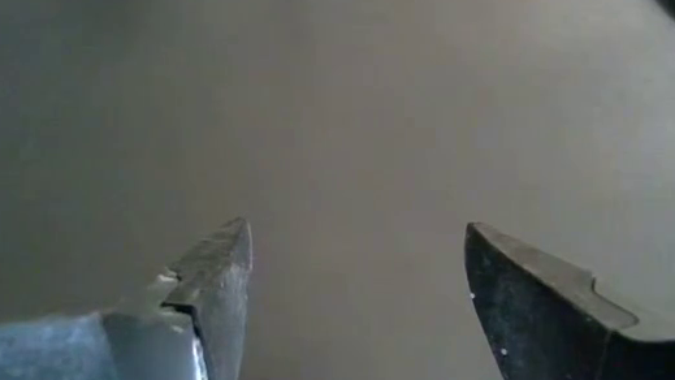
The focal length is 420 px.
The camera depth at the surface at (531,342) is 7.6 cm.
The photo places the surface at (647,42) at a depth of 43.3 cm.
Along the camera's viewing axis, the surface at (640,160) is 36.4 cm out.
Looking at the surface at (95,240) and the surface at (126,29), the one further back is the surface at (126,29).
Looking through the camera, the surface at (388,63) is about 37.7 cm away.
